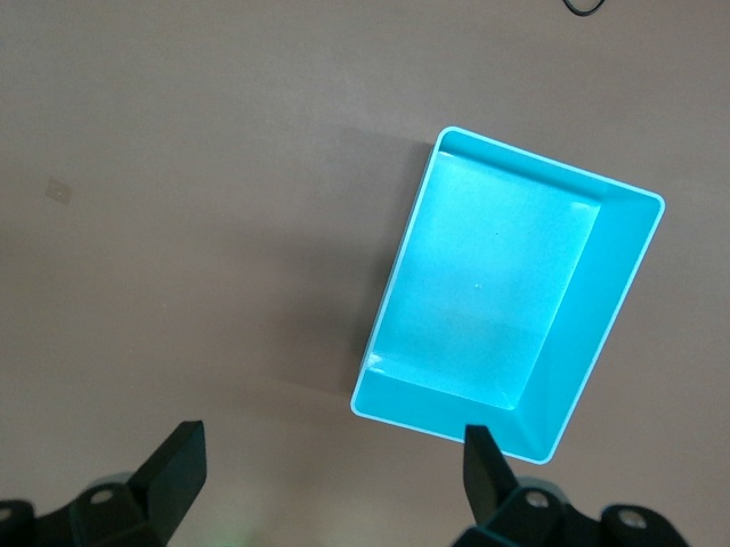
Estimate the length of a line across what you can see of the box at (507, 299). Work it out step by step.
True size ≈ 33.1 cm
Edges: (461, 440), (554, 162)
Size in the image = √((554 - 461)² + (440 - 162)²) = 293 px
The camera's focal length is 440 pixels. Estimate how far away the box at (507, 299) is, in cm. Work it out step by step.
Distance from the camera = focal length · true size / size in the image = 440 · 33.1 / 293 = 49.7 cm
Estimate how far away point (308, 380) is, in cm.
58.9
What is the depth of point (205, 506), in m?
0.63
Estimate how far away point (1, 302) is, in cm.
56.1
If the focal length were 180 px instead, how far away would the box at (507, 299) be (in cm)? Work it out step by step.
Distance from the camera = focal length · true size / size in the image = 180 · 33.1 / 293 = 20.3 cm
